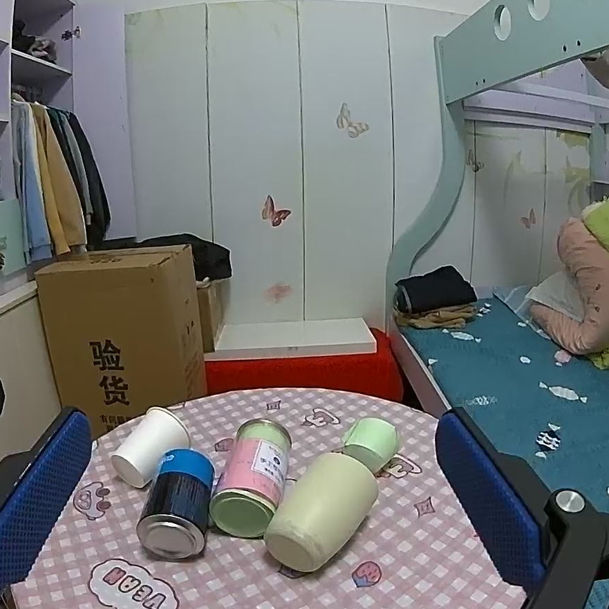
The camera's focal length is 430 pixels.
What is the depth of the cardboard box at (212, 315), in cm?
168.3
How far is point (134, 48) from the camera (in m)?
1.63
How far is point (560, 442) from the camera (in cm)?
81.1
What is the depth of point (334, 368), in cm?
154.7
